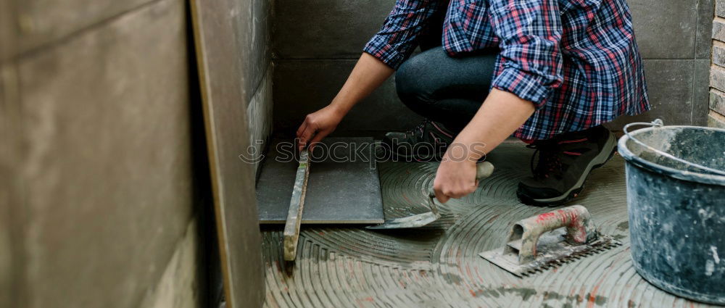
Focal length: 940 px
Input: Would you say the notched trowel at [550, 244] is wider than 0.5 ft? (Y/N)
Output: N
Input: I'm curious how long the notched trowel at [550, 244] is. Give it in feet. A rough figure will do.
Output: 1
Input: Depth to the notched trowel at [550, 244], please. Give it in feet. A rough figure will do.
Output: 6
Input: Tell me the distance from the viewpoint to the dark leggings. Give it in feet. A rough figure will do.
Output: 7
